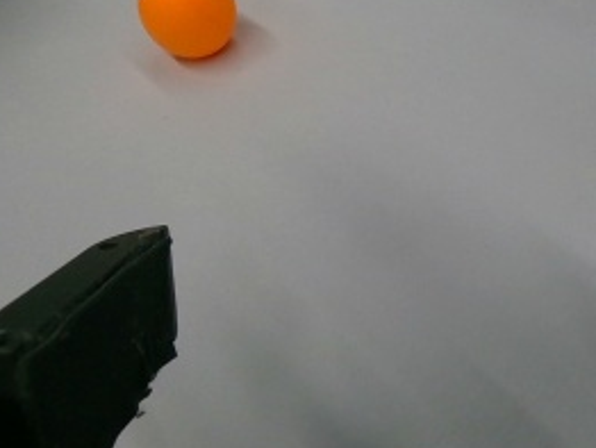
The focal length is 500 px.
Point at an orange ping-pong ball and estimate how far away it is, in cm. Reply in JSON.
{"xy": [187, 1], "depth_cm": 19.8}
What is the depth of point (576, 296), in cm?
14.1
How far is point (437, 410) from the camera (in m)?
0.125
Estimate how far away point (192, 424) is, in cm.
12.7
